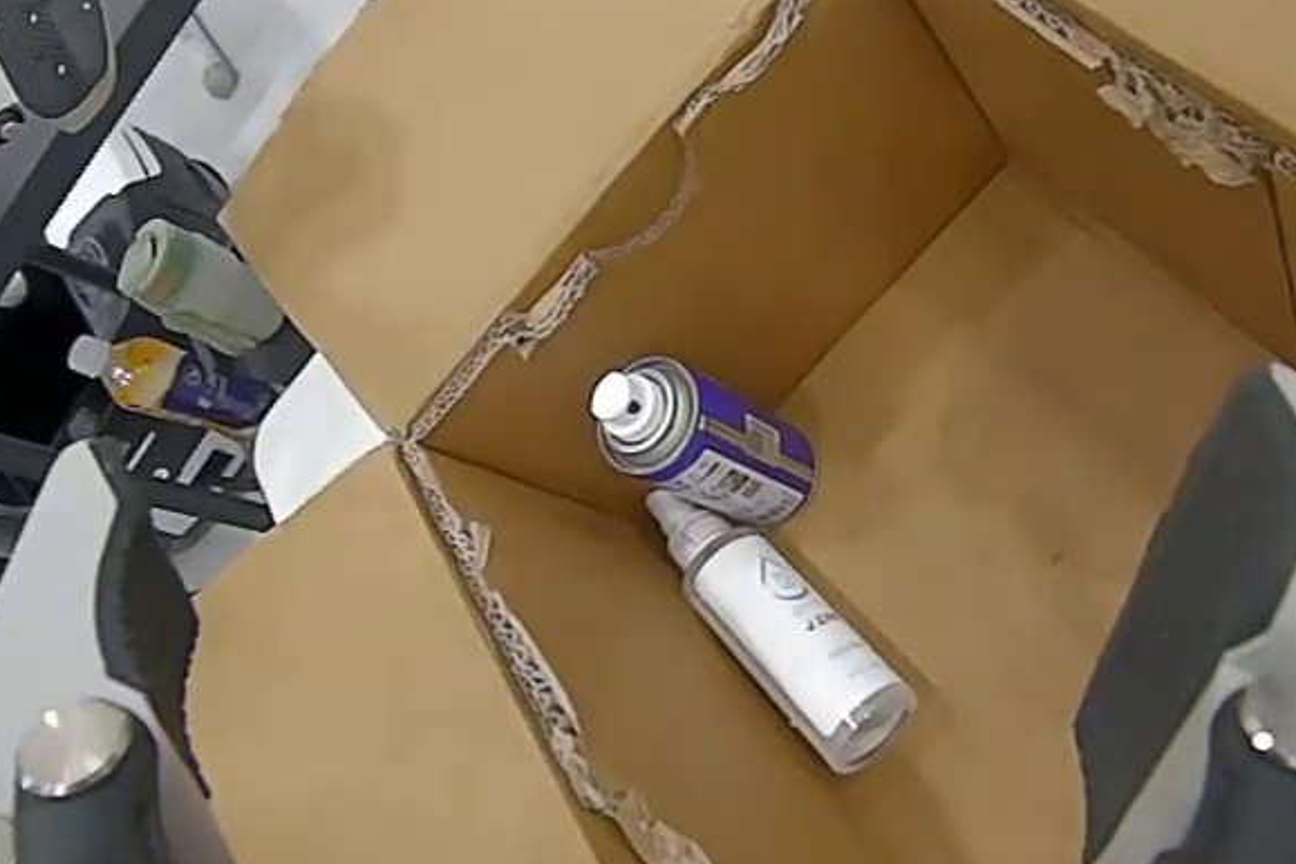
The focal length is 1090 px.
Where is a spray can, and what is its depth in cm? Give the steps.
Location: (674, 428)
Endpoints: (674, 494), (727, 387)
Size in pixels = sqrt((727 - 674)^2 + (494 - 387)^2) = 119 px
True size ≈ 4.1 cm
Depth = focal length * true size / size in pixels = 1090 * 4.1 / 119 = 37.6 cm
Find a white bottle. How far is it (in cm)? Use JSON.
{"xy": [793, 641], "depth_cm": 38.1}
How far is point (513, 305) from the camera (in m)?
0.349
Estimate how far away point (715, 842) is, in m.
0.301
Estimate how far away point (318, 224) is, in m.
0.394
